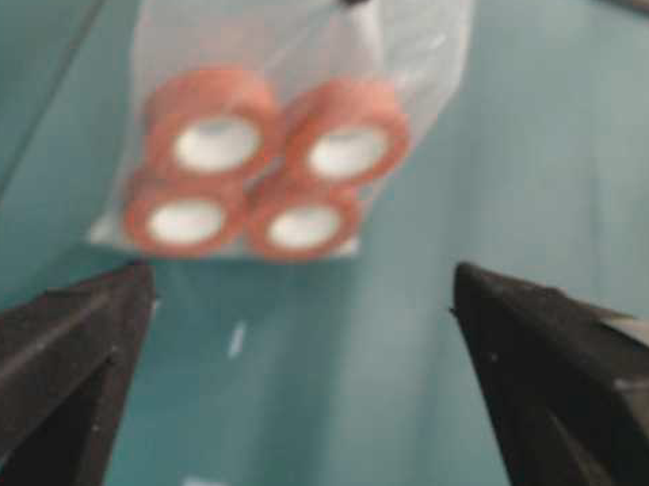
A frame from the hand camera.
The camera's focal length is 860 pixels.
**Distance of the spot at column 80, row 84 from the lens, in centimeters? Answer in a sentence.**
Seen from the camera, the spot at column 80, row 84 lies at a depth of 45.9 centimeters.

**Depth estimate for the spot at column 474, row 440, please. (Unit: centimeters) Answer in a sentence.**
The spot at column 474, row 440 has a depth from the camera of 40.9 centimeters.

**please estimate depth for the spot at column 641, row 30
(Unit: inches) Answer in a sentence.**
From the lens, the spot at column 641, row 30 is about 25.2 inches away.

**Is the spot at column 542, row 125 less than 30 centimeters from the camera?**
No

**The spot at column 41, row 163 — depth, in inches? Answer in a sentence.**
Along the camera's viewing axis, the spot at column 41, row 163 is 16.8 inches out.

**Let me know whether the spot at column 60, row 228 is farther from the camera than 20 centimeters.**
Yes

